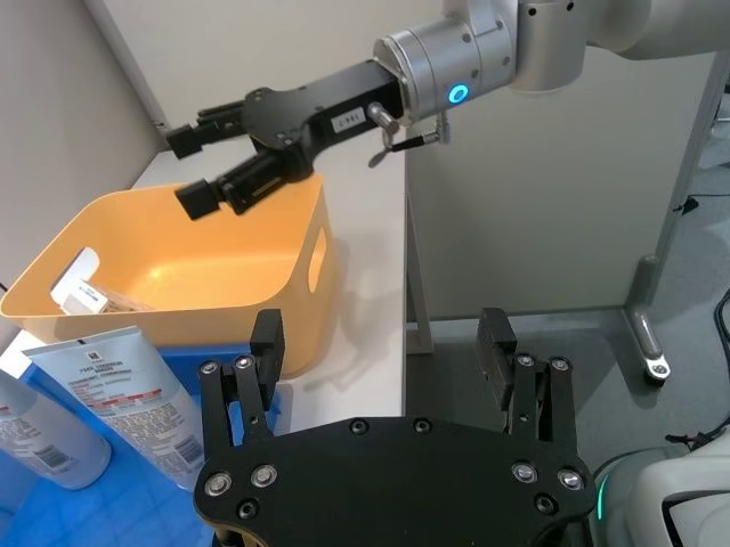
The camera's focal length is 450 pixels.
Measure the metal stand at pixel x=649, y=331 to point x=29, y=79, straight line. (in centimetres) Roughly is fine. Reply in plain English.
roughly 158 cm

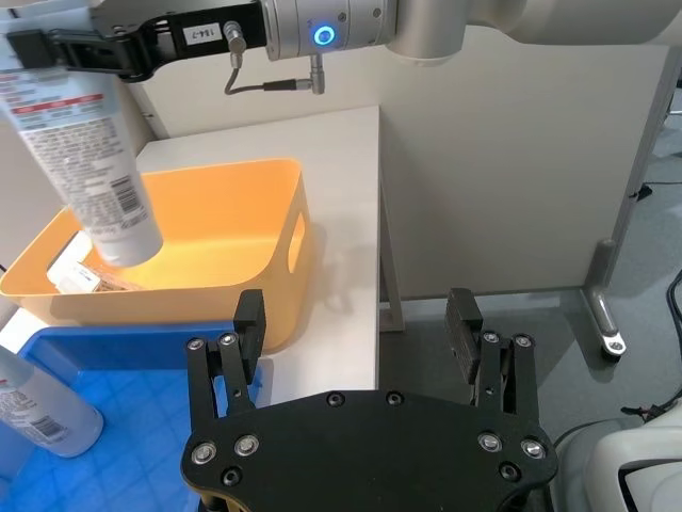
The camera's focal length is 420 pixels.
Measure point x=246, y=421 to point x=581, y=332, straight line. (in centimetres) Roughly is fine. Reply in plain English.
roughly 154 cm

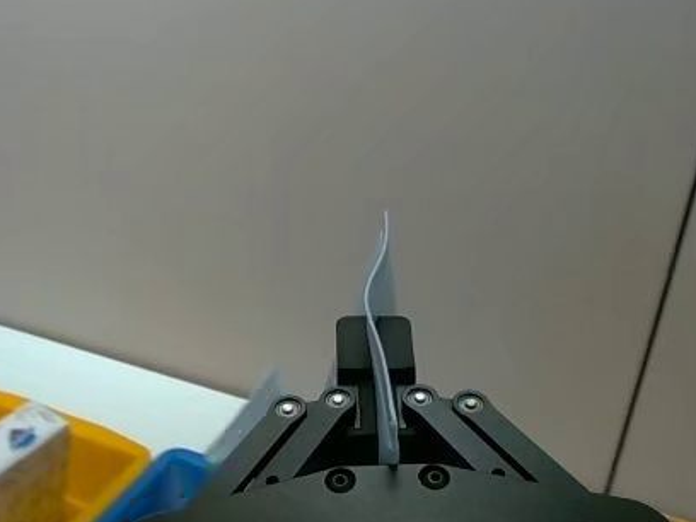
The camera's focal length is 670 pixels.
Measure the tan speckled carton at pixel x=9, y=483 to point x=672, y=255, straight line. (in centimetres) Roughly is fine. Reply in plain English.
roughly 43 cm

